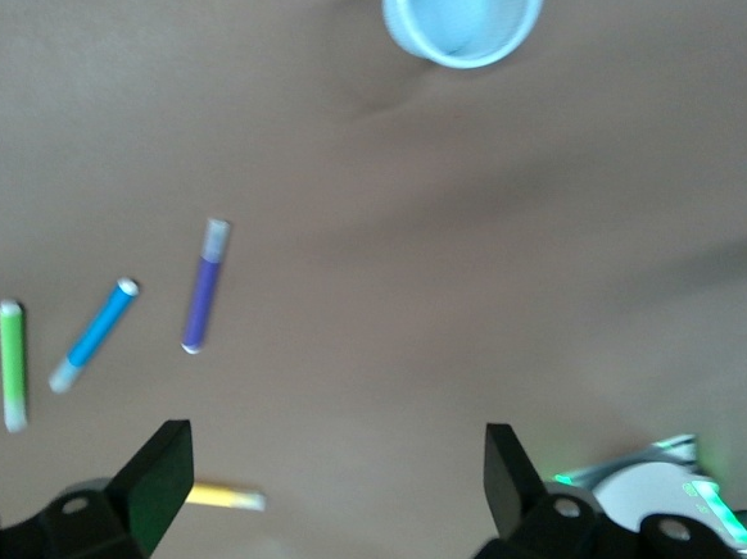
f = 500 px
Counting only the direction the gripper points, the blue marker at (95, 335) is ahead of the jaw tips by 0.286 meters.
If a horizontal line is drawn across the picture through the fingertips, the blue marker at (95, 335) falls above it.
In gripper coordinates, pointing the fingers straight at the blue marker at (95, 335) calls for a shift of 0.244 meters left and 0.048 meters down.
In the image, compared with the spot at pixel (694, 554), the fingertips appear higher.
